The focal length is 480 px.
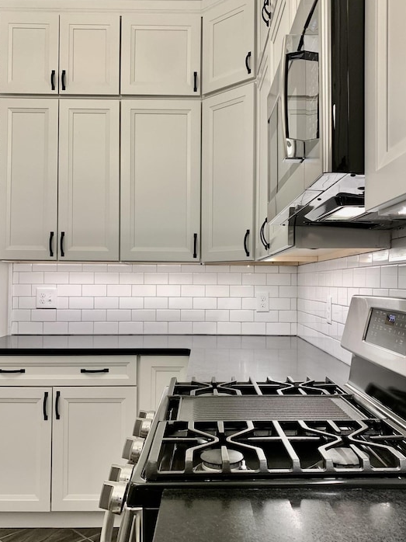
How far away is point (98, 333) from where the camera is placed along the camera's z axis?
2981 millimetres

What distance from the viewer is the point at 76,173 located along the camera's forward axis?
2.72m

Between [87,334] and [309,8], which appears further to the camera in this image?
[87,334]

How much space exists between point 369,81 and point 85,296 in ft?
7.98

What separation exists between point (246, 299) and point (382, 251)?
1467mm

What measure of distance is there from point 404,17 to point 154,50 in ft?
7.42

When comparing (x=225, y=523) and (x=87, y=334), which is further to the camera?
(x=87, y=334)

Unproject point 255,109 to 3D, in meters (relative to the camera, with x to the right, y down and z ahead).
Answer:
(0.27, -0.84, 2.54)

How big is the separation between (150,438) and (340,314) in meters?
1.30

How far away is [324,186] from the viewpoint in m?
0.96

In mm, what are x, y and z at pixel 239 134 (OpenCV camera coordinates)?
(194, -725, 2587)

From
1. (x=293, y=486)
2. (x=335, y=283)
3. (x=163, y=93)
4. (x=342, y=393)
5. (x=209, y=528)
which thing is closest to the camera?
(x=209, y=528)

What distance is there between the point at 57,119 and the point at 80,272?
90cm

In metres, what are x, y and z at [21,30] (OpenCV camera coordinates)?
(-1.01, -1.34, 2.72)

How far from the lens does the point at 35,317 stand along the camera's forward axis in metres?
3.00

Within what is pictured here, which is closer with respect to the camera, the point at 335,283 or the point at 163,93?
the point at 335,283

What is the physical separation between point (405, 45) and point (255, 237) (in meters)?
1.80

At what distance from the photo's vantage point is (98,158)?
107 inches

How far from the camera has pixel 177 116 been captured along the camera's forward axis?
8.94 feet

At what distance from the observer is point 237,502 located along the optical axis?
711 millimetres

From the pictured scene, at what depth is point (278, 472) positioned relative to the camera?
78cm

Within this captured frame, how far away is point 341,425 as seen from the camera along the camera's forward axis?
3.45 feet

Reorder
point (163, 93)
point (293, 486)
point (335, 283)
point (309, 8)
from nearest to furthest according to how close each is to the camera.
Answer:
point (293, 486) → point (309, 8) → point (335, 283) → point (163, 93)
